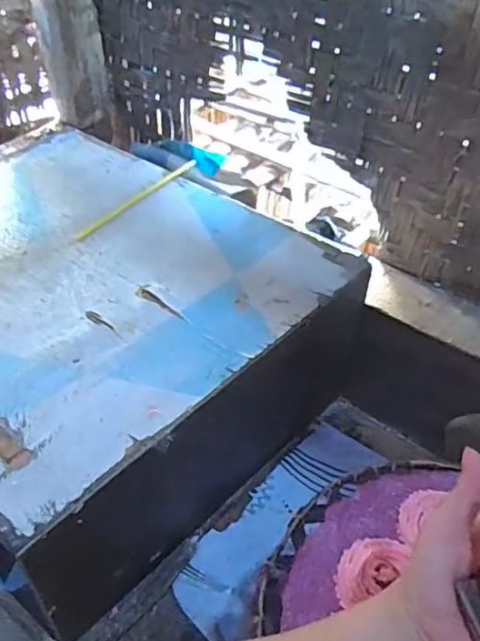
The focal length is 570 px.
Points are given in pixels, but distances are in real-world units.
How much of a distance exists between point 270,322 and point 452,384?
288 millimetres

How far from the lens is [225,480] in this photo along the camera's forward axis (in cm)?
72.5

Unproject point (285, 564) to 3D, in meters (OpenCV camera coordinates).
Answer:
(0.038, 0.201, 0.455)

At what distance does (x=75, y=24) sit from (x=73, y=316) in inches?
27.76

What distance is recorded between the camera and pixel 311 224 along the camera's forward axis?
1.086 m

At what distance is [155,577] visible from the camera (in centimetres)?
64.3

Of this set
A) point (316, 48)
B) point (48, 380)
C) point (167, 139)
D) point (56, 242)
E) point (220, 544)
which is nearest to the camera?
point (48, 380)

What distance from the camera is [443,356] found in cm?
77.7

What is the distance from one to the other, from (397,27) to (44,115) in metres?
0.733

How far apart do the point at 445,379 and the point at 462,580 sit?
474mm

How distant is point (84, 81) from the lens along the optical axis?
46.38 inches

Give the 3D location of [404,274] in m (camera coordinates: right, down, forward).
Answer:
(0.254, -0.065, 0.964)

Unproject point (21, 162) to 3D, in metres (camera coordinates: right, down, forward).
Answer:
(-0.361, -0.253, 0.954)

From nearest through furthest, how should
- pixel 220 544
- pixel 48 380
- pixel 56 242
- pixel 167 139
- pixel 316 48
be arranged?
1. pixel 48 380
2. pixel 220 544
3. pixel 56 242
4. pixel 316 48
5. pixel 167 139

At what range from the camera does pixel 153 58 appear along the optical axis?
1.129 meters

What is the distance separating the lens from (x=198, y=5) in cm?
100.7

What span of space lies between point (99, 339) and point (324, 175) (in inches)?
26.45

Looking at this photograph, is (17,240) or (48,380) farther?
(17,240)

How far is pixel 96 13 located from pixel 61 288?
664mm

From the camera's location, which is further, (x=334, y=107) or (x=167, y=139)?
(x=167, y=139)

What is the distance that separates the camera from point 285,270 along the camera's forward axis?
0.718 metres

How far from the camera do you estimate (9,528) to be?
1.459ft
